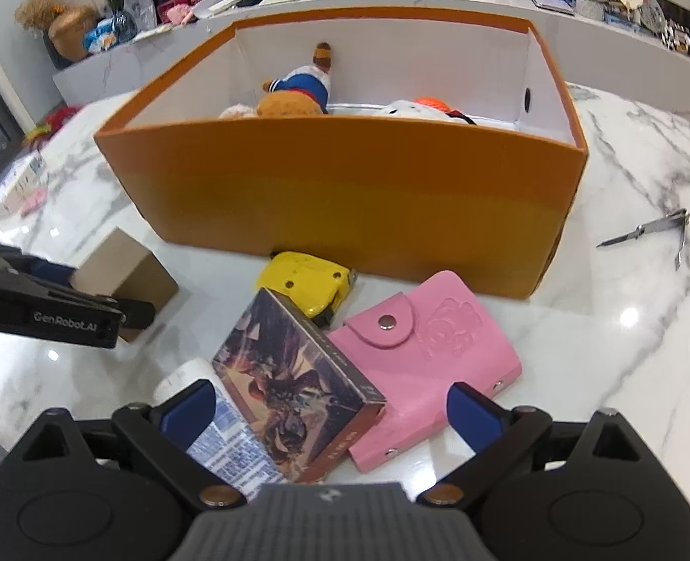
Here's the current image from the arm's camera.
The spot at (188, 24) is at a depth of 1321 mm.
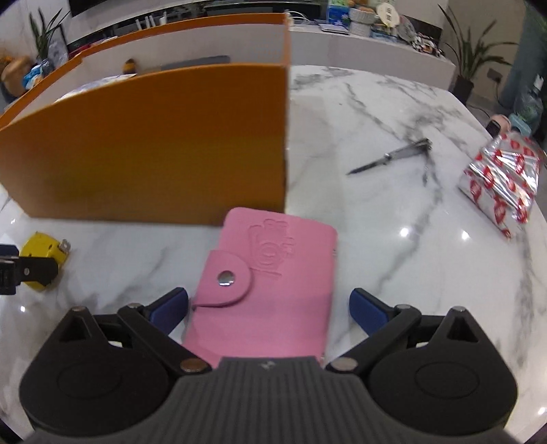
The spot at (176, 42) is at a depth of 232 mm.
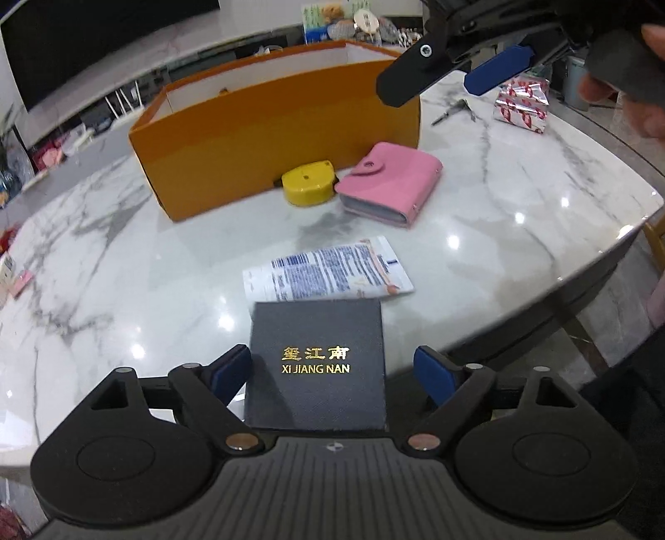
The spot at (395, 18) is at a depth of 1295 mm.
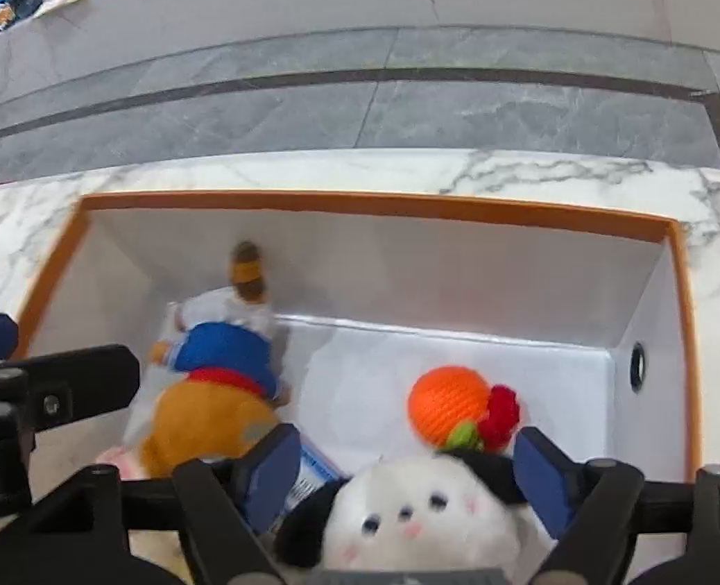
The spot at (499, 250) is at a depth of 216 mm.
